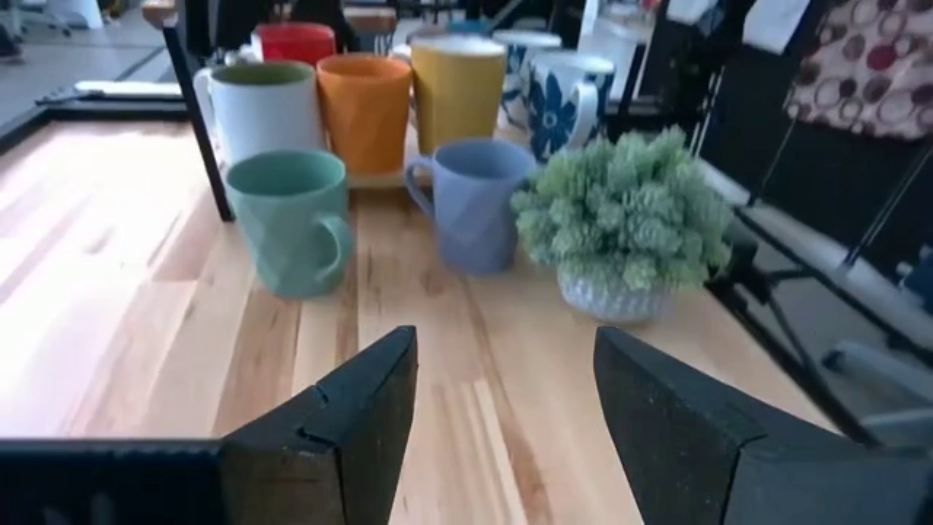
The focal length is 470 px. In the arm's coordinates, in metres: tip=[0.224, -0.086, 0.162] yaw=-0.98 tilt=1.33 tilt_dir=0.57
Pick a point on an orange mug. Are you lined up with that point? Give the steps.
Orange mug: pixel (365, 79)
Going straight down, the gripper lands: below the image
Error right in the image ≈ -0.100 m
Error up in the image ≈ 0.359 m
Image right, in the arm's axes = (cos(yaw), sin(yaw)) = (cos(-0.98), sin(-0.98)) = (0.557, -0.830)
Image up, in the arm's axes = (-sin(yaw), cos(yaw)) = (0.830, 0.557)
Move = error right × image right + error up × image up = -0.100 × (0.557, -0.830) + 0.359 × (0.830, 0.557) = (0.242, 0.283) m
Target = tip + move = (0.224, -0.086) + (0.242, 0.283) = (0.466, 0.197) m
Distance to move = √(0.242² + 0.283²) = 0.372 m
Lined up (within 0.02 m)? 0.372 ≥ 0.02, so no
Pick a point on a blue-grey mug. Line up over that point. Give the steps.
Blue-grey mug: pixel (471, 162)
Going straight down, the gripper lands: below the image
Error right in the image ≈ -0.002 m
Error up in the image ≈ 0.337 m
Image right, in the arm's axes = (cos(yaw), sin(yaw)) = (cos(-0.98), sin(-0.98)) = (0.557, -0.830)
Image up, in the arm's axes = (-sin(yaw), cos(yaw)) = (0.830, 0.557)
Move = error right × image right + error up × image up = -0.002 × (0.557, -0.830) + 0.337 × (0.830, 0.557) = (0.279, 0.189) m
Target = tip + move = (0.224, -0.086) + (0.279, 0.189) = (0.503, 0.103) m
Distance to move = √(0.279² + 0.189²) = 0.337 m
Already lined up (within 0.02 m)? 0.337 ≥ 0.02, so no
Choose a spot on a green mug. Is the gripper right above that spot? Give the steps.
Green mug: pixel (286, 184)
Going straight down, the gripper lands: below the image
Error right in the image ≈ -0.159 m
Error up in the image ≈ 0.289 m
Image right, in the arm's axes = (cos(yaw), sin(yaw)) = (cos(-0.98), sin(-0.98)) = (0.557, -0.830)
Image up, in the arm's axes = (-sin(yaw), cos(yaw)) = (0.830, 0.557)
Move = error right × image right + error up × image up = -0.159 × (0.557, -0.830) + 0.289 × (0.830, 0.557) = (0.151, 0.293) m
Target = tip + move = (0.224, -0.086) + (0.151, 0.293) = (0.375, 0.207) m
Distance to move = √(0.151² + 0.293²) = 0.330 m
Lined up (within 0.02 m)? 0.330 ≥ 0.02, so no
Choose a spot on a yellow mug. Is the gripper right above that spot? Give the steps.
Yellow mug: pixel (458, 60)
Going straight down, the gripper lands: below the image
Error right in the image ≈ -0.018 m
Error up in the image ≈ 0.375 m
Image right, in the arm's axes = (cos(yaw), sin(yaw)) = (cos(-0.98), sin(-0.98)) = (0.557, -0.830)
Image up, in the arm's axes = (-sin(yaw), cos(yaw)) = (0.830, 0.557)
Move = error right × image right + error up × image up = -0.018 × (0.557, -0.830) + 0.375 × (0.830, 0.557) = (0.301, 0.224) m
Target = tip + move = (0.224, -0.086) + (0.301, 0.224) = (0.525, 0.138) m
Distance to move = √(0.301² + 0.224²) = 0.375 m
Lined up (within 0.02 m)? 0.375 ≥ 0.02, so no
